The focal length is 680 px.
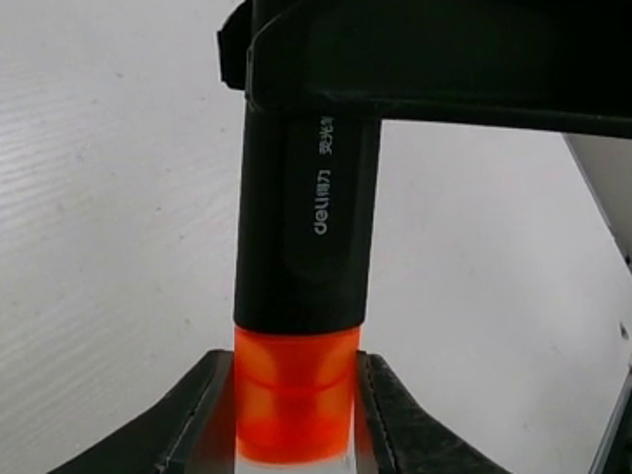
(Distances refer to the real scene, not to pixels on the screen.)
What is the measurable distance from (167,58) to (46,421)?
0.598 feet

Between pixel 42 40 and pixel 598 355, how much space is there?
1.595 ft

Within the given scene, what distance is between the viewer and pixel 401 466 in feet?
0.267

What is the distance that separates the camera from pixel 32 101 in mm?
272

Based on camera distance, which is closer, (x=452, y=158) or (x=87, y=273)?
(x=87, y=273)

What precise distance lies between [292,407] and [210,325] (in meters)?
0.165

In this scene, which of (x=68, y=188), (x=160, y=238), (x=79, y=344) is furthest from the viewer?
(x=160, y=238)

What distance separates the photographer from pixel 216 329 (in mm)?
296

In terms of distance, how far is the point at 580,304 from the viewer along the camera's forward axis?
22.67 inches

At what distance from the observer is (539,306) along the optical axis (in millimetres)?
522

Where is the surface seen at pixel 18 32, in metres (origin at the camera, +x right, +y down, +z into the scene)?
(-0.120, -0.082, 0.279)

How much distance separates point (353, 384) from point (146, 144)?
19.7cm

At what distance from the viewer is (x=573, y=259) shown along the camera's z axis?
59.8 cm

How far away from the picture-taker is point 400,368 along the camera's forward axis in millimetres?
376

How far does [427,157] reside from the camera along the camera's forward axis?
478mm

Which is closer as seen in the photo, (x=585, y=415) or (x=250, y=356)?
(x=250, y=356)

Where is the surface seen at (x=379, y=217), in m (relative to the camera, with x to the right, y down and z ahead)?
(0.038, -0.011, 0.410)

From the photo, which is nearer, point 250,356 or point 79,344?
point 250,356

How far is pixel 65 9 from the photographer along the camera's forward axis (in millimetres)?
300

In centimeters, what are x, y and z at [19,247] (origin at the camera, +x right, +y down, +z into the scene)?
(-10.7, 0.4, 24.7)

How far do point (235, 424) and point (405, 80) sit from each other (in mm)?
71

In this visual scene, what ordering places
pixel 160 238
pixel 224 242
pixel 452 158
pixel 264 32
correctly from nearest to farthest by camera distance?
pixel 264 32, pixel 160 238, pixel 224 242, pixel 452 158

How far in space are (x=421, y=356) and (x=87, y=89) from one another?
0.751 ft
